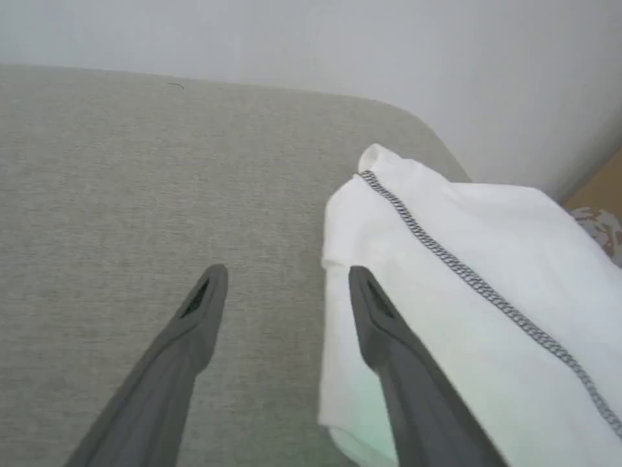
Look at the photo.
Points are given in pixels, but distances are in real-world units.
<question>distance from pixel column 131, row 62 to pixel column 391, row 74?</question>
<answer>Straight line: 0.389 m.</answer>
<question>How much more remote from the camera is pixel column 264, row 33 than pixel column 79, row 314?</question>
<answer>About 0.301 m further away.</answer>
<question>Pixel column 131, row 62 — depth?</question>
<answer>About 0.425 m from the camera.</answer>
